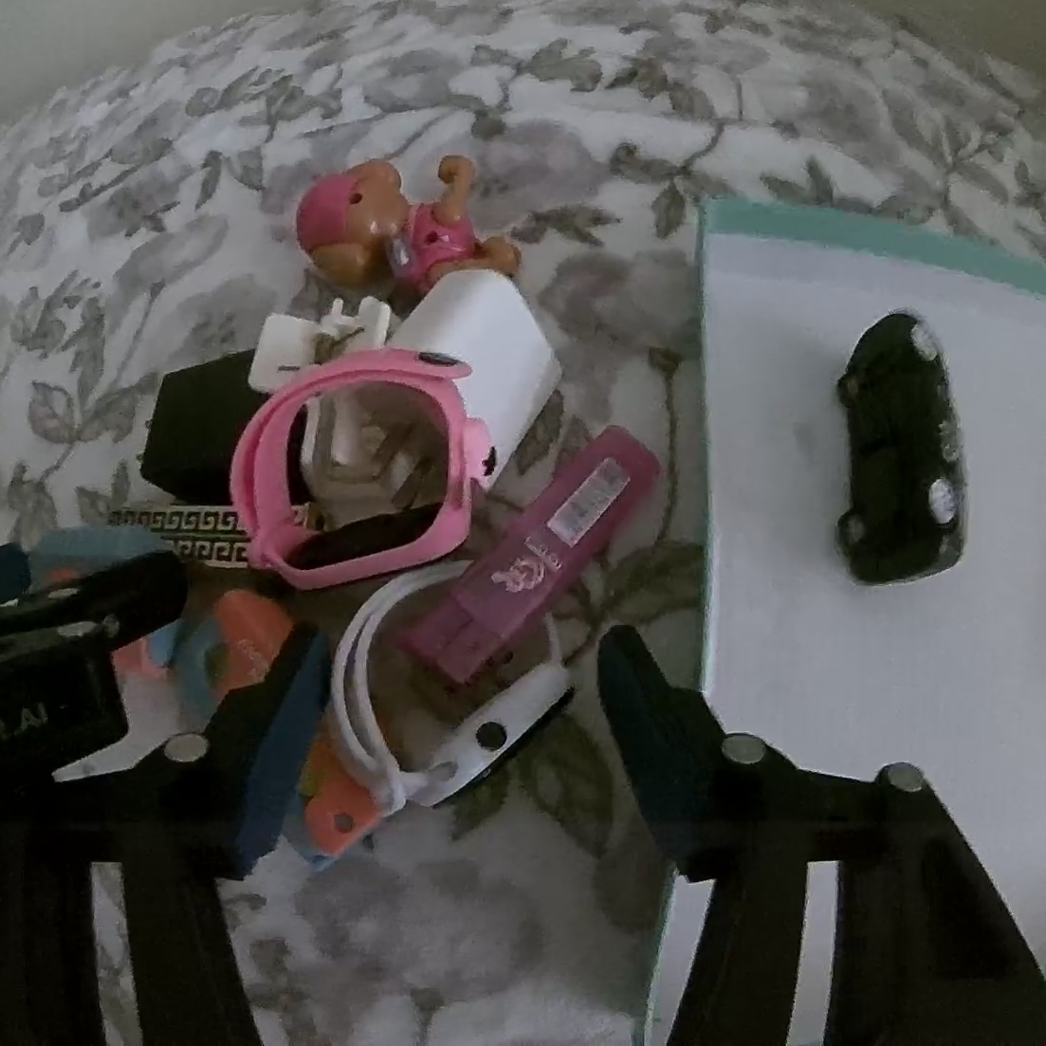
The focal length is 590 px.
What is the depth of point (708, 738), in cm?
7.1
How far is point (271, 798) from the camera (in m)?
0.072
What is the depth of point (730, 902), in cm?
4.5
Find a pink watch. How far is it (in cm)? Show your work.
Position in the image: (261, 478)
Opposite edges: (332, 361), (389, 572)
Span in pixels = √((389 - 332)² + (572 - 361)²) = 219 px
True span ≈ 4.8 cm
Depth = focal length × true span / span in pixels = 590 × 4.8 / 219 = 12.9 cm
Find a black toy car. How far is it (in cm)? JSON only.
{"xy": [904, 522], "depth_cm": 10.6}
